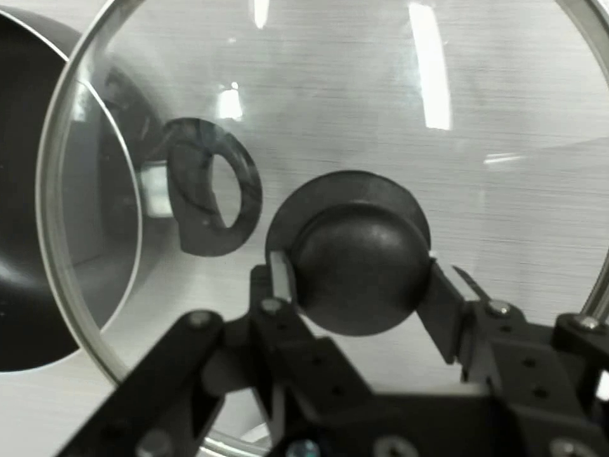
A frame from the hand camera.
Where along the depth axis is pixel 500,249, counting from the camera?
0.36 metres
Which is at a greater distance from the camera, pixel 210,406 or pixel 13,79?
Pixel 13,79
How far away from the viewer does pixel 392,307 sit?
0.15 metres
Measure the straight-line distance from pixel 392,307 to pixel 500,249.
0.24 metres
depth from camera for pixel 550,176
0.34 metres
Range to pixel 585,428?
0.08 metres
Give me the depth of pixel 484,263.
0.36 metres
